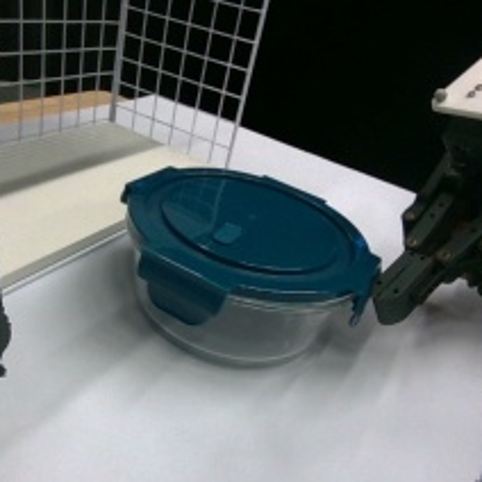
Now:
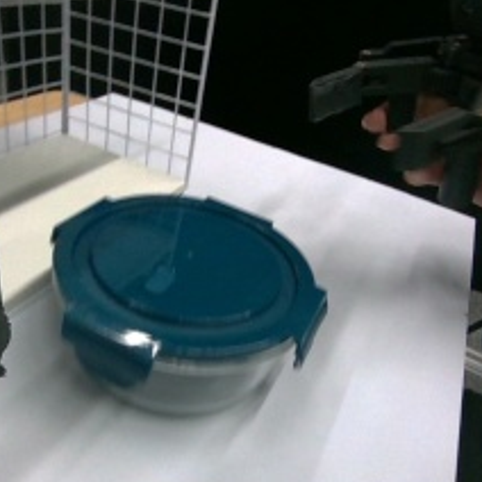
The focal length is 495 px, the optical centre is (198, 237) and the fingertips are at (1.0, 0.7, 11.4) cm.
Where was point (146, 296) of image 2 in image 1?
[216, 244]
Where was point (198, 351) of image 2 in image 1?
[267, 291]
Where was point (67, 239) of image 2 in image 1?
[140, 194]
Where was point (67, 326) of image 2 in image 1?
[144, 263]
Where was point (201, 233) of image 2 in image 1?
[261, 201]
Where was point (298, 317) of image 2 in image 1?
[355, 276]
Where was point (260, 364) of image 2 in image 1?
[321, 314]
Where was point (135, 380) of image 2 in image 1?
[205, 316]
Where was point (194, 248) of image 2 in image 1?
[256, 212]
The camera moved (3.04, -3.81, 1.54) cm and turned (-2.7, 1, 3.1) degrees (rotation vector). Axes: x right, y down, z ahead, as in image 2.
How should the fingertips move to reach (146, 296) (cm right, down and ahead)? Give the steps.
Match in image 1: (216, 244)
Lens distortion: small
Without the rotation = (216, 244) rotated by (2.7, -1, -3.1) degrees = (207, 220)
Shift in y = 220 − 296 = -76 px
Pixels from centre = 220 − 237 = -17 px
Depth = (focal length × move down − pixels from centre × move ahead) ÷ shift = (495 × (-3.81) − (-17) × 1.54) ÷ (-76) = (-1885.95 − (-26.18)) ÷ (-76) = -1859.77 ÷ (-76) = 24.5 cm
Right of the camera = (x − centre x) × depth ÷ focal length = (146 − 198) × 24.5 ÷ 495 = -2.6 cm
Down from the camera = (y − centre y) × depth ÷ focal length = (296 − 237) × 24.5 ÷ 495 = 2.9 cm
From the fingertips = (right, down, depth) − fingertips = (-2.6, 2.9, 24.5) − (1.0, 0.7, 11.4) = (-3.6, 2.2, 13.1) cm
Would the fingertips close on that exact spot? no
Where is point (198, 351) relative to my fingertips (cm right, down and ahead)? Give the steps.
Match in image 1: (267, 291)
Lens distortion: small
Without the rotation = (267, 291) rotated by (2.7, -1, -3.1) degrees = (260, 264)
Shift in y = 264 − 351 = -87 px
Pixels from centre = 264 − 237 = 27 px
Depth = (focal length × move down − pixels from centre × move ahead) ÷ shift = (495 × (-3.81) − 27 × 1.54) ÷ (-87) = (-1885.95 − 41.58) ÷ (-87) = -1927.53 ÷ (-87) = 22.2 cm
Right of the camera = (x − centre x) × depth ÷ focal length = (198 − 198) × 22.2 ÷ 495 = 0.0 cm
Down from the camera = (y − centre y) × depth ÷ focal length = (351 − 237) × 22.2 ÷ 495 = 5.1 cm
From the fingertips = (right, down, depth) − fingertips = (0.0, 5.1, 22.2) − (1.0, 0.7, 11.4) = (-1.0, 4.4, 10.8) cm
Would the fingertips close on that exact spot? no
